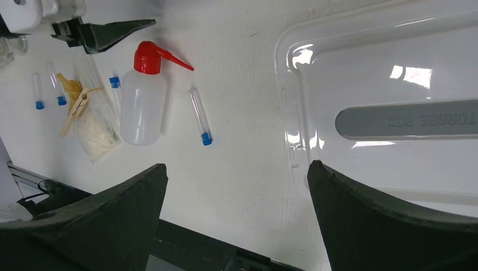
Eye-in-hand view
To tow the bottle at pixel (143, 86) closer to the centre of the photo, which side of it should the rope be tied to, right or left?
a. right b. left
a
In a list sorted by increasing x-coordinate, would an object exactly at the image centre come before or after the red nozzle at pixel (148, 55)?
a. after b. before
a
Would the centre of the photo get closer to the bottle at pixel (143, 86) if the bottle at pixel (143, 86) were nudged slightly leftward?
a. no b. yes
a
